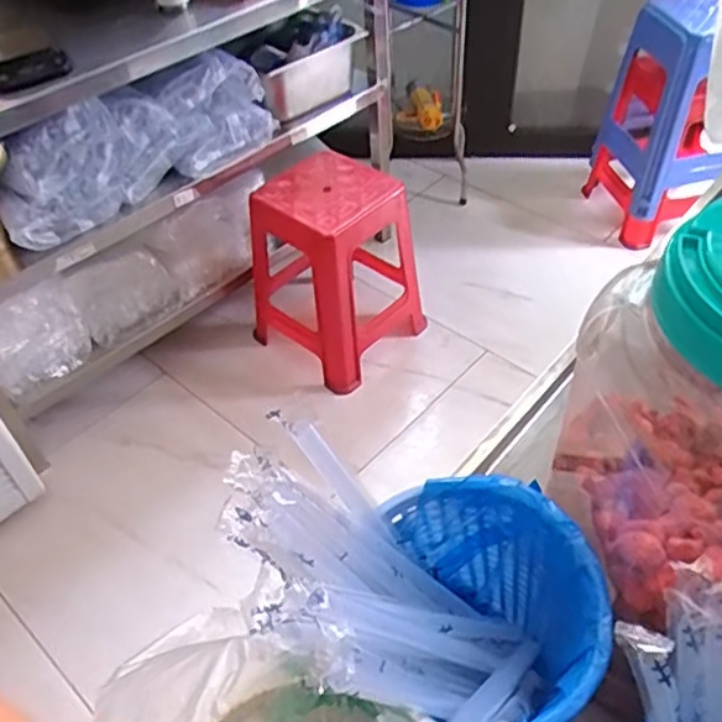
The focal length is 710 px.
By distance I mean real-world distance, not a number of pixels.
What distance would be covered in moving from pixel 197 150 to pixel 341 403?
66.3 cm

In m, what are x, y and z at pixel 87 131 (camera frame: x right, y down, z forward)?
(-0.514, -0.430, 1.327)

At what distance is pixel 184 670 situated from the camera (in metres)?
0.366

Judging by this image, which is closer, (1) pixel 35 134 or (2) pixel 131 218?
(1) pixel 35 134

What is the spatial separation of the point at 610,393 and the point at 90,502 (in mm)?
1317

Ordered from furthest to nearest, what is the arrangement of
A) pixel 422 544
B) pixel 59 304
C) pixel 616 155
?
pixel 616 155 > pixel 59 304 > pixel 422 544

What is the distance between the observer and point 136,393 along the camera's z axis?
1.672 meters

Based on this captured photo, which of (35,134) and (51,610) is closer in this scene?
(35,134)

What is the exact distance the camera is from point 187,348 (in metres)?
1.711

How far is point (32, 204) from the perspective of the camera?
1.286 m

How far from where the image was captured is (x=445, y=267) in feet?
6.337

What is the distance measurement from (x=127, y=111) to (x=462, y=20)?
102.8 cm

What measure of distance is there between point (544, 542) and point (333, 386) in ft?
4.119

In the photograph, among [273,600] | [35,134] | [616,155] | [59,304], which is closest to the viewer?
[273,600]

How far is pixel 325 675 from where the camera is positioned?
0.292 metres

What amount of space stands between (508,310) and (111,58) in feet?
3.944

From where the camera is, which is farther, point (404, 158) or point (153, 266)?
point (404, 158)

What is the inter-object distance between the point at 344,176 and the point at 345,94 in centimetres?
26.8

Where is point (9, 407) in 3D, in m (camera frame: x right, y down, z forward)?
(-0.722, 0.095, 1.453)

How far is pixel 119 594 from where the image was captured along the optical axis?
1464 mm

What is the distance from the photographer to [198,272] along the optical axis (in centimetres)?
166.1

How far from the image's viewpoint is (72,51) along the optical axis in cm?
117.5

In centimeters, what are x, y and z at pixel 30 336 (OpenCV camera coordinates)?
(-66.2, -4.8, 141.7)
